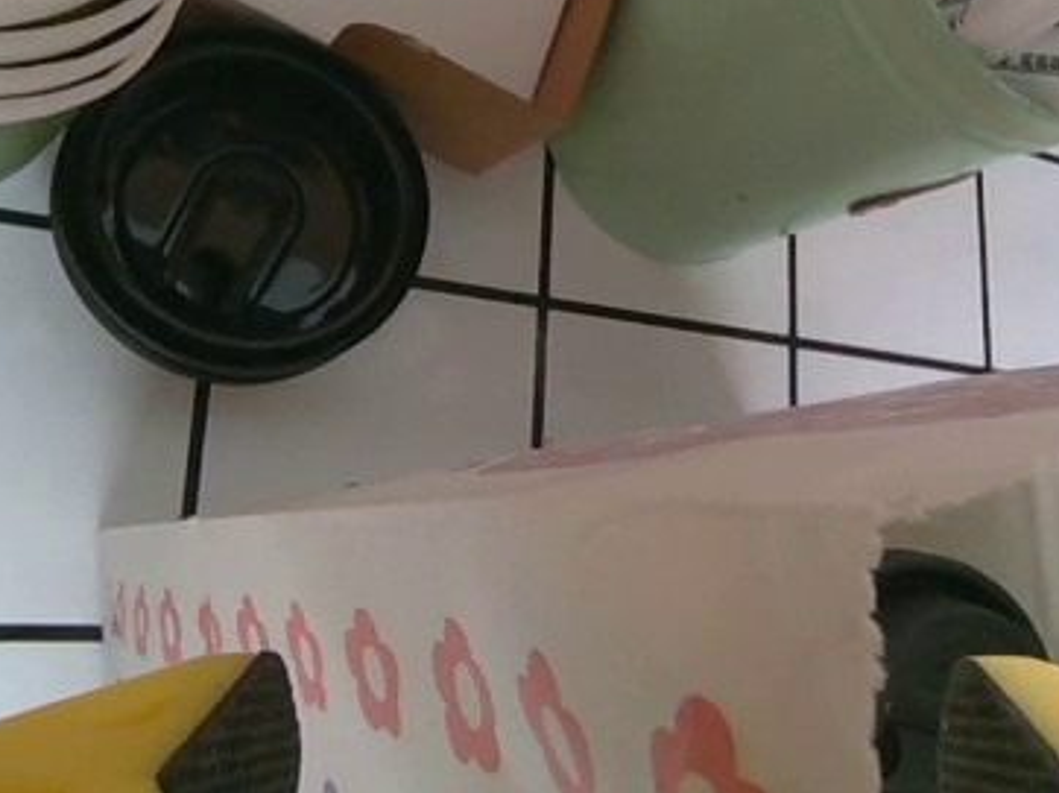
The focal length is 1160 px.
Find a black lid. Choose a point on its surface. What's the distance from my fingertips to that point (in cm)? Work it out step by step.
Where the fingertips would meet: at (620, 709), depth ≈ 9.4 cm
Black lid: at (241, 194), depth ≈ 29.9 cm
Forward = object depth - fingertip depth = 29.9 - 9.4 = 20.5 cm
Right of the fingertips ≈ -9.5 cm
Down from the fingertips ≈ -5.8 cm
Total distance = √(forward² + right² + down²) = √(20.5² + (-9.5)² + (-5.8)²) = 23.3 cm
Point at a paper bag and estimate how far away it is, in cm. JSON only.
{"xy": [586, 668], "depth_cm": 8.2}
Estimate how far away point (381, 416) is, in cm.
32.8
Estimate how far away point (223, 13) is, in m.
0.300
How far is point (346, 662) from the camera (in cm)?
13.3
